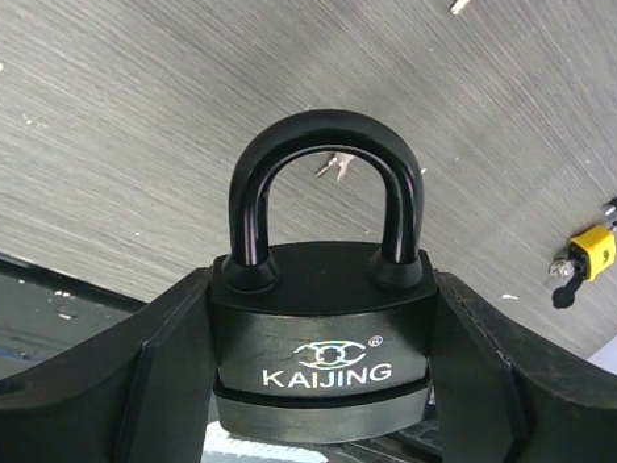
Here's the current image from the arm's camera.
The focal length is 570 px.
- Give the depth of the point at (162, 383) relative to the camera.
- Roughly 3.8 in
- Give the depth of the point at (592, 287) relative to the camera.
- Roughly 25.1 in
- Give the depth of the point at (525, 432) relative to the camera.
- Roughly 2.8 in
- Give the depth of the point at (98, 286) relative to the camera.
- Roughly 14.8 in
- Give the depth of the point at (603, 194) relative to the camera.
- Roughly 20.7 in
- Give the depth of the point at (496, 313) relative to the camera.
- Roughly 4.2 in
